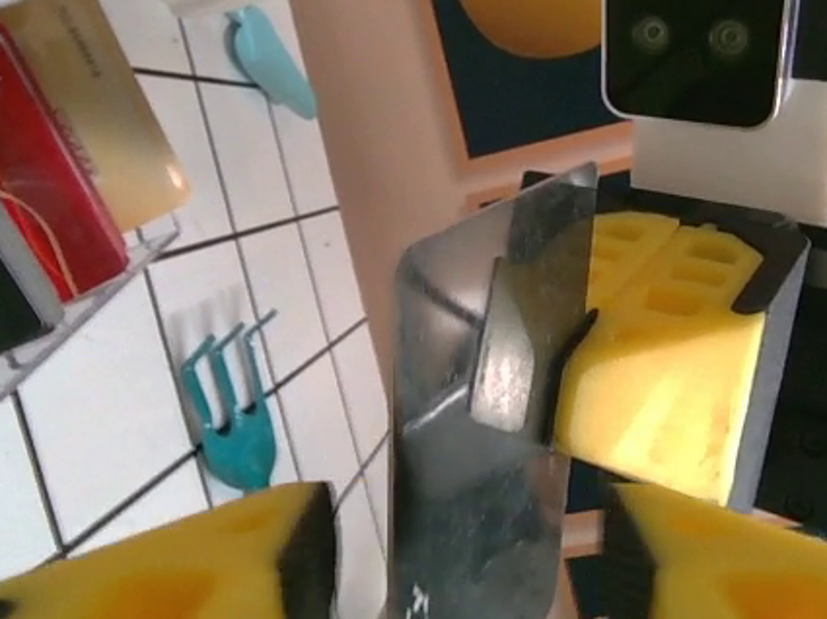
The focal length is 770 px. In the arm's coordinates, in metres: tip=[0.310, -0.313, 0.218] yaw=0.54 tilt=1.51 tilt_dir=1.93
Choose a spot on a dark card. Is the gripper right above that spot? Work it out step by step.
Dark card: pixel (471, 507)
Spot straight below the gripper: (440, 523)
Gap right in the picture ≈ 0.006 m
Gap up in the picture ≈ 0.007 m
Picture right, in the arm's axes = (cos(yaw), sin(yaw)) = (cos(0.54), sin(0.54)) = (0.858, 0.514)
Picture up, in the arm's axes = (-sin(yaw), cos(yaw)) = (-0.514, 0.858)
Move = gap right · picture right + gap up · picture up = 0.006 · (0.858, 0.514) + 0.007 · (-0.514, 0.858) = (0.002, 0.009) m
Target = tip + move = (0.310, -0.313) + (0.002, 0.009) = (0.312, -0.304) m
Length of the move = √(0.002² + 0.009²) = 0.009 m
Lined up (within 0.02 m)? 0.009 < 0.02, so yes
